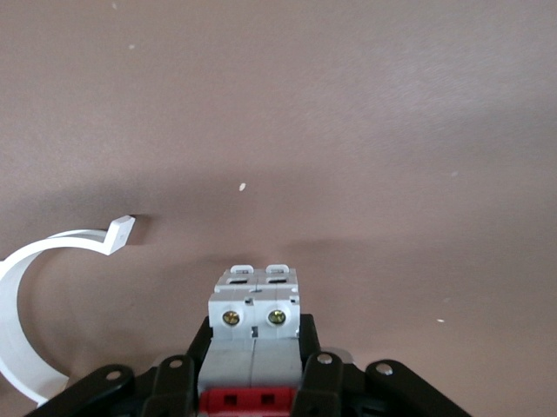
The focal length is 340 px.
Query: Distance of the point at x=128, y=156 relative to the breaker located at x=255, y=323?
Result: approximately 13.6cm
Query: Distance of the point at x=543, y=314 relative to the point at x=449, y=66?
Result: approximately 17.2cm
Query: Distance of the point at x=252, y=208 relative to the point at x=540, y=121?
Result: approximately 18.0cm
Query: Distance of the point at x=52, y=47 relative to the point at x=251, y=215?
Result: approximately 15.2cm
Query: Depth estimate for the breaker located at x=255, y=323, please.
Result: approximately 13.1cm
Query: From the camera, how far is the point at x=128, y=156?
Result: approximately 20.5cm
